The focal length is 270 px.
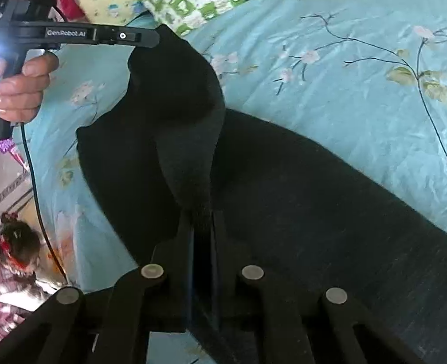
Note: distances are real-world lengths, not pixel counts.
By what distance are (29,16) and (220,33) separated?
11.76 inches

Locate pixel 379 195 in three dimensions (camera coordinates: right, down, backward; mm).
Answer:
(97, 11, -151)

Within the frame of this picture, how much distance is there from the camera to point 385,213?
0.14m

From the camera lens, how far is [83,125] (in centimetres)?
35.8

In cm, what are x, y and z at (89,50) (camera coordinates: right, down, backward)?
(-28.6, -27.8, -48.6)

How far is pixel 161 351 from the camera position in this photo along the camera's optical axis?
0.16 m

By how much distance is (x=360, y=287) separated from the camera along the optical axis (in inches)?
4.81

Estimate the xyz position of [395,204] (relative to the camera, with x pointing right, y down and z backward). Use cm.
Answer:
(10.6, 1.7, -14.5)

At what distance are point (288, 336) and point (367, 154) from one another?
6.96 inches

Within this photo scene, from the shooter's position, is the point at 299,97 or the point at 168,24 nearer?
the point at 299,97

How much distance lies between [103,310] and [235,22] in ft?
1.47

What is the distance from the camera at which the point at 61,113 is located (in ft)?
1.32

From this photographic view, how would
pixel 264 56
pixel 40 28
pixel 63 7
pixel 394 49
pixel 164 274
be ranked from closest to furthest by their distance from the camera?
1. pixel 164 274
2. pixel 40 28
3. pixel 394 49
4. pixel 264 56
5. pixel 63 7

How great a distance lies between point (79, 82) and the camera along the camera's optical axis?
441mm

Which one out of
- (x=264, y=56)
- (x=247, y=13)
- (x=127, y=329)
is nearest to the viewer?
(x=127, y=329)

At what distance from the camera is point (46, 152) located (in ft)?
1.16

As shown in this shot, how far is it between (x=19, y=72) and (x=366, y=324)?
28.3 cm

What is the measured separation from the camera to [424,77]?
0.681 ft

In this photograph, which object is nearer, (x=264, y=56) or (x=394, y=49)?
(x=394, y=49)

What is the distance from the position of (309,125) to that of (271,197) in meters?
0.10

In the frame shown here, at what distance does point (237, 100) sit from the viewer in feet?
0.93

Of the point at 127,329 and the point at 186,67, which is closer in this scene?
the point at 127,329

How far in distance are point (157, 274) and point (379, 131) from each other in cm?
20.6
